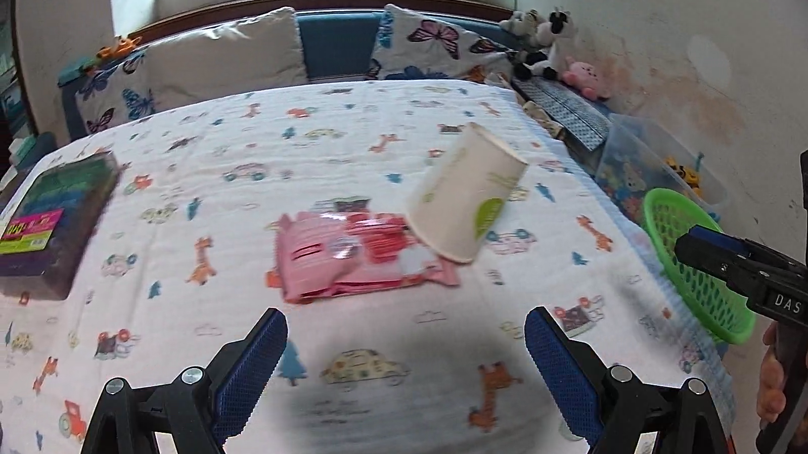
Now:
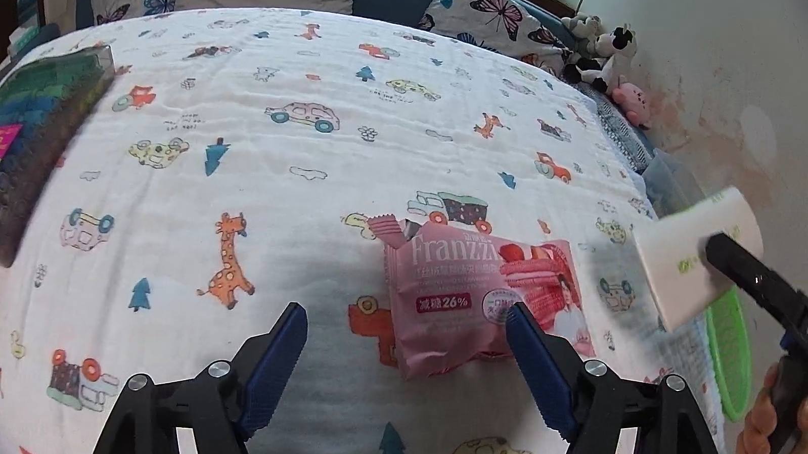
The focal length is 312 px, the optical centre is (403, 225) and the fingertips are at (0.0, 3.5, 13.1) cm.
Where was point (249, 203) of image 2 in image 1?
[213, 230]
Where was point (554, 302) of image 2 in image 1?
[396, 243]
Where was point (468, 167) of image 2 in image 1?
[360, 177]
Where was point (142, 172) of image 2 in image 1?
[151, 227]
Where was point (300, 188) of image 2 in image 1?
[241, 216]
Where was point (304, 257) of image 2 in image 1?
[242, 251]
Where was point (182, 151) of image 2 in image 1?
[174, 210]
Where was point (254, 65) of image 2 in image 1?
[213, 146]
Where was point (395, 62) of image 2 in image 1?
[314, 117]
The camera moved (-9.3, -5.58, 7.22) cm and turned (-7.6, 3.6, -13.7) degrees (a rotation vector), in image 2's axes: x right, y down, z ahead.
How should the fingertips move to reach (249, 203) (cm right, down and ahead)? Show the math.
Same point in image 1: (213, 230)
Lens distortion: too large to triangulate
Depth by eye ≈ 15.2 cm
Right of the camera ≈ -8.2 cm
Down from the camera ≈ -1.2 cm
Offset = (right, down, depth) - fingertips = (-8.2, -1.2, 15.2) - (0.0, 3.5, 13.1) = (-8.2, -4.7, 2.1) cm
Would the fingertips close on that exact spot? no
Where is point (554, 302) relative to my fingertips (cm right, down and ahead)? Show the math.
Same point in image 1: (396, 243)
Lens distortion: too large to triangulate
Depth by eye ≈ 13.6 cm
Right of the camera ≈ 7.4 cm
Down from the camera ≈ 3.7 cm
Offset = (right, down, depth) - fingertips = (7.4, 3.7, 13.6) - (0.0, 3.5, 13.1) = (7.4, 0.2, 0.5) cm
Would the fingertips close on that exact spot? no
